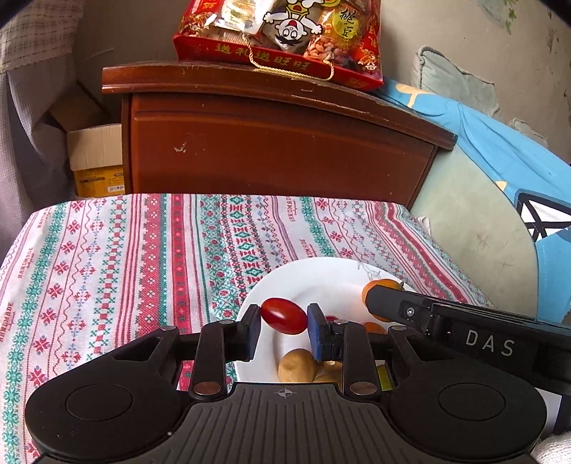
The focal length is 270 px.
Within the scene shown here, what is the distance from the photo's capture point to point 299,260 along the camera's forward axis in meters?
0.256

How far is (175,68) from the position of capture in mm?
200

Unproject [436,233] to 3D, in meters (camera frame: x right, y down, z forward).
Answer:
(0.250, -0.021, 0.394)

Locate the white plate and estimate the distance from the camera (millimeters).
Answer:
(321, 275), 254 millimeters

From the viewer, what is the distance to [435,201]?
396 millimetres

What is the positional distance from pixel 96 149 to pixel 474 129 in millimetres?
599

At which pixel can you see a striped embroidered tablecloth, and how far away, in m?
(142, 249), 0.236 m

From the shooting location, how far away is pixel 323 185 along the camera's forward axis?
35.7 cm

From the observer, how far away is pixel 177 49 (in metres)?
0.358

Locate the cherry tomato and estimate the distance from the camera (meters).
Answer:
[284, 316], 0.140 meters

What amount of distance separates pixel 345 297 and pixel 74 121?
0.536 meters

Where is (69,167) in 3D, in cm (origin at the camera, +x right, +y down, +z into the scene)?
(-38.5, -14.1, 34.1)

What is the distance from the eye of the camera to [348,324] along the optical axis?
10.0 centimetres

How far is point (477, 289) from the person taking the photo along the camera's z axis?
296 millimetres

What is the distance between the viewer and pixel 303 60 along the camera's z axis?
0.395 metres

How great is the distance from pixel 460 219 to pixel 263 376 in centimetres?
36.3

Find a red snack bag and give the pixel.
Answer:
(285, 32)

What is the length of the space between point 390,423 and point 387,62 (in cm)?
82.3

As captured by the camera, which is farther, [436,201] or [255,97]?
[436,201]

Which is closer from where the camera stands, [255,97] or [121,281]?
[121,281]

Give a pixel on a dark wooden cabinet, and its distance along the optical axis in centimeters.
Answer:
(272, 142), 29.8 centimeters
